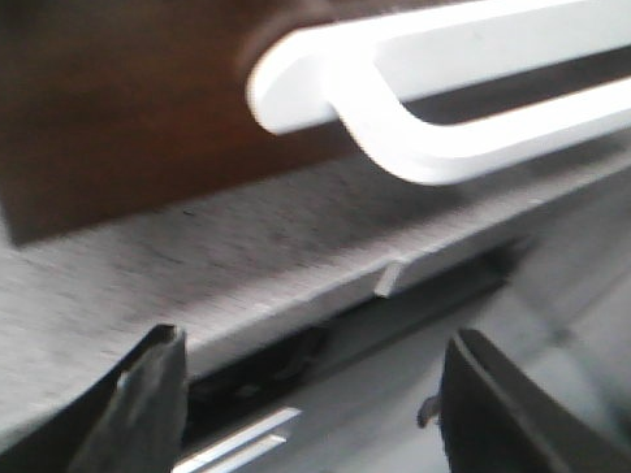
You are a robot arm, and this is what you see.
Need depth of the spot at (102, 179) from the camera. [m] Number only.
0.142
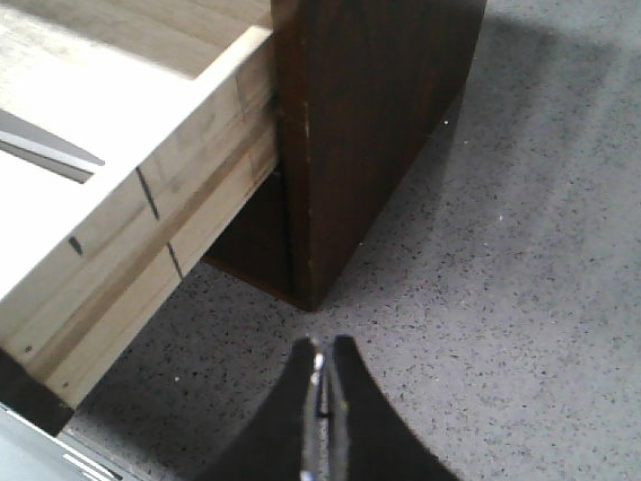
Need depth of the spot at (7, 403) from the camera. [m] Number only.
0.147
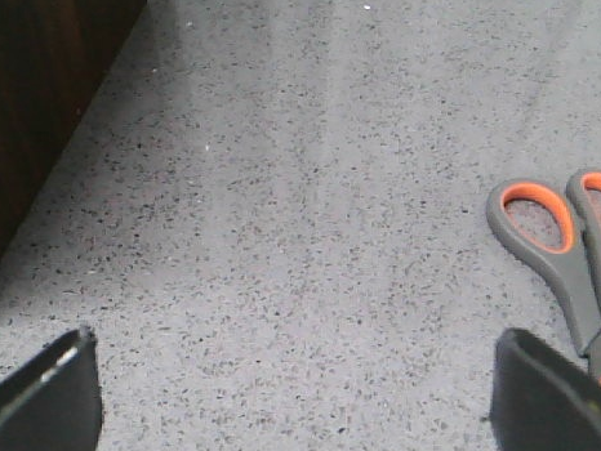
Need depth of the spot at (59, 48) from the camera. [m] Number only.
0.304
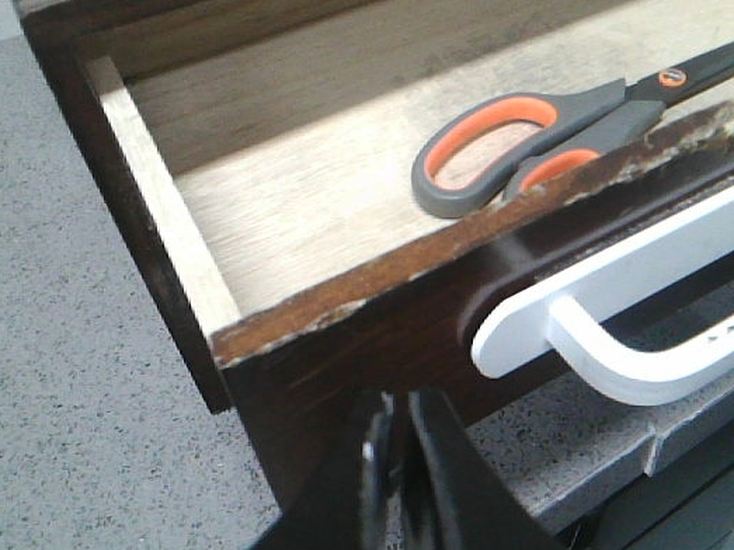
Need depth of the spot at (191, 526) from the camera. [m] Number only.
0.312
